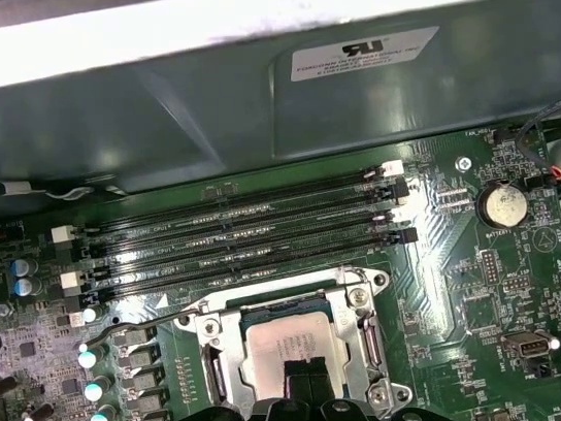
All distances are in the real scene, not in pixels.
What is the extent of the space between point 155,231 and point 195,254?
0.022m

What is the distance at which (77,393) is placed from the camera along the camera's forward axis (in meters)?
0.189

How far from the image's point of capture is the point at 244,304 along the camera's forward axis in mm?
191

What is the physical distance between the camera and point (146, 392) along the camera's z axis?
185 mm

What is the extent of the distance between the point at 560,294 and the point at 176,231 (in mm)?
188

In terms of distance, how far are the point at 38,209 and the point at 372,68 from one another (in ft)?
0.545

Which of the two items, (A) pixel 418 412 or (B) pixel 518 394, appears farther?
(B) pixel 518 394

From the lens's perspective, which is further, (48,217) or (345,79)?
(48,217)

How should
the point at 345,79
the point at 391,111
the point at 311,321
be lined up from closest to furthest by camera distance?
the point at 345,79 → the point at 391,111 → the point at 311,321

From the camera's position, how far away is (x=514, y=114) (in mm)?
190

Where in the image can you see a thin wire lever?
(145, 322)

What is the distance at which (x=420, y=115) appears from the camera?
0.157 m

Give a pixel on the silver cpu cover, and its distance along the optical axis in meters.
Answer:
(213,362), 0.188 meters

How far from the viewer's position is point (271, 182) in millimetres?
194

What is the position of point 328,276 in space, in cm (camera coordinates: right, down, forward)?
(2.3, 3.1, 19.2)

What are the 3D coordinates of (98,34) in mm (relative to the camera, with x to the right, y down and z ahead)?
(-21, -20, 47)

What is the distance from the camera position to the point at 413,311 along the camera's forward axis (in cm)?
19.4

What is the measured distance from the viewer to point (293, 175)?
7.66 inches

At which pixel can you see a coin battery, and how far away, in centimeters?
(501, 206), 19.2 centimeters

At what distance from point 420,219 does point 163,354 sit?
0.452ft
